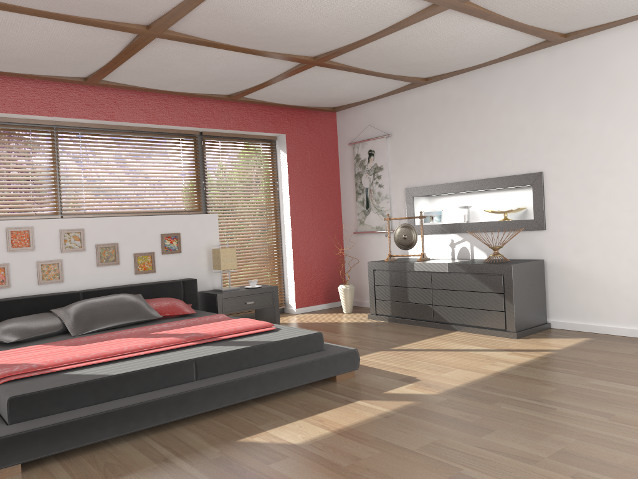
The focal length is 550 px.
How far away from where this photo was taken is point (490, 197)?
5557 mm

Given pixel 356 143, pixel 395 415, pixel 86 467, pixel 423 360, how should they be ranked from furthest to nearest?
pixel 356 143 → pixel 423 360 → pixel 395 415 → pixel 86 467

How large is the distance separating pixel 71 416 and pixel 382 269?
11.9 feet

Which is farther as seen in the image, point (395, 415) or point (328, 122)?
point (328, 122)

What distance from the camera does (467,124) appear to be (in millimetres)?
5418

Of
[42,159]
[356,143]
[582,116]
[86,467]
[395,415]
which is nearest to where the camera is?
[86,467]

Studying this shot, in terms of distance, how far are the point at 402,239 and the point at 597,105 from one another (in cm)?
215

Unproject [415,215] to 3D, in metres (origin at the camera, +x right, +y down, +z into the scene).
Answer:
(1.06, -0.26, 6.02)

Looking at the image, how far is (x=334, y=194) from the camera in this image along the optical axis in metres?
6.88

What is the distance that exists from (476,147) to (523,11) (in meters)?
1.80

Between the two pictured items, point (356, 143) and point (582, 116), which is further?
point (356, 143)

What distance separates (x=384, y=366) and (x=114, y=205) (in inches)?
122

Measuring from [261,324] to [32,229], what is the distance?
2279 millimetres

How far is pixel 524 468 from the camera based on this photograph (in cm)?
218

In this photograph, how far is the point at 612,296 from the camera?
14.6 ft

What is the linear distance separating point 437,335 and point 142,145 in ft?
11.2

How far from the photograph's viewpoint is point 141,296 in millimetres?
4716

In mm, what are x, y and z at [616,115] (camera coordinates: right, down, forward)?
(2336, -976, 4338)

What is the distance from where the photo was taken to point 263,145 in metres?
6.43

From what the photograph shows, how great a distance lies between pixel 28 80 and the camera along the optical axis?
15.6ft

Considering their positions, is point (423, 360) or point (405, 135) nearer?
point (423, 360)

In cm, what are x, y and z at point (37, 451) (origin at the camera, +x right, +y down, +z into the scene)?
(-124, 93, 243)

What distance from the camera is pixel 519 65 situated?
4.95 meters
